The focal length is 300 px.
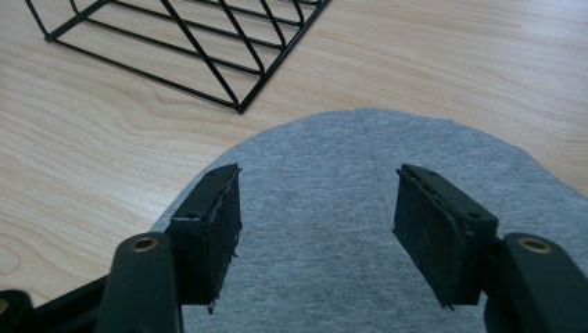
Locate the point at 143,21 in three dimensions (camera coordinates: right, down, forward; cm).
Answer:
(-12.8, -12.4, 25.6)

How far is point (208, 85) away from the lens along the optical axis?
0.209 m

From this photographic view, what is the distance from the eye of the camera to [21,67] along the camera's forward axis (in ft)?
0.757

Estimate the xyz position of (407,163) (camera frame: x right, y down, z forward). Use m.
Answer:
(0.061, -0.002, 0.162)

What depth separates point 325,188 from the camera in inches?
6.17

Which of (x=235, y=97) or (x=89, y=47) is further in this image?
(x=89, y=47)

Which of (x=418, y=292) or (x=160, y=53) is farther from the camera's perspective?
(x=160, y=53)

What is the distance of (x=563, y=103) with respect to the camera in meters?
0.184

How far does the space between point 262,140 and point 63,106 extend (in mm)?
147

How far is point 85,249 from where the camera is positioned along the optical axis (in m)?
0.150

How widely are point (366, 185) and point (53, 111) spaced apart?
8.35 inches

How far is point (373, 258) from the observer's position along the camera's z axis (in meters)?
0.137

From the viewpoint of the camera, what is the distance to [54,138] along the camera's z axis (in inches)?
7.50

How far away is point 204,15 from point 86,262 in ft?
0.679

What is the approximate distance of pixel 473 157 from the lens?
15.8 centimetres

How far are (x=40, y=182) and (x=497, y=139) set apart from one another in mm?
258

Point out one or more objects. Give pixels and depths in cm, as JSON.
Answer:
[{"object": "flat grey beanie", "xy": [326, 208], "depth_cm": 15.1}]
